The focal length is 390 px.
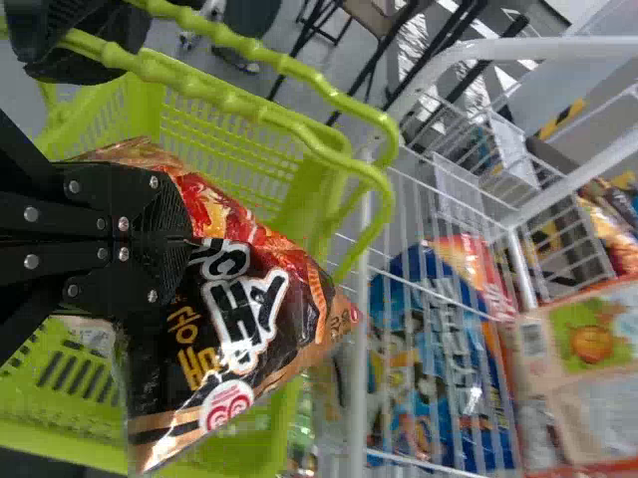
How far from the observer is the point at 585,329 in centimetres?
33.3

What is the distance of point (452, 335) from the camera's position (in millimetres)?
454

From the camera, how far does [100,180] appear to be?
4.59 inches

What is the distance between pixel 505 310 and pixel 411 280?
0.12m

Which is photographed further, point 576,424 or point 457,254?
point 457,254

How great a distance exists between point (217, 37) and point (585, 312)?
0.36m

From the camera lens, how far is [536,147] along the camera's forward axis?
1.38 meters

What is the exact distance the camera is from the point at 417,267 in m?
0.50

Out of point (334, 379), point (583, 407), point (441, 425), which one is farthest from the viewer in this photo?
point (334, 379)

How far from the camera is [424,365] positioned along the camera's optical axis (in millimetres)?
456

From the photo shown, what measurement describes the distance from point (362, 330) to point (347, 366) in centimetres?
21.0

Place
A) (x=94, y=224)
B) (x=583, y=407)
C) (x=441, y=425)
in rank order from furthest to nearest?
(x=441, y=425)
(x=583, y=407)
(x=94, y=224)

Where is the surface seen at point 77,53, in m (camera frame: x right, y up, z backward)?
(-0.122, 0.091, -0.192)

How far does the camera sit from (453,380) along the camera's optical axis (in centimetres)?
43.3

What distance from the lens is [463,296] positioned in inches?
18.37

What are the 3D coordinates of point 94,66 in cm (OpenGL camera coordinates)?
(-11.7, 8.8, -19.9)

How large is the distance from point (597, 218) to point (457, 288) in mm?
959

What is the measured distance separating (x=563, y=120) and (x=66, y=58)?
2.43m

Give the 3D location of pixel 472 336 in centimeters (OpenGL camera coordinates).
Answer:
(16.8, -11.3, -44.4)

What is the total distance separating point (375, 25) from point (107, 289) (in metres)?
2.35

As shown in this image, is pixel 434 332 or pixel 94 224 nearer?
pixel 94 224

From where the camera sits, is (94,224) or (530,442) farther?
(530,442)

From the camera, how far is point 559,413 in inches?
12.52
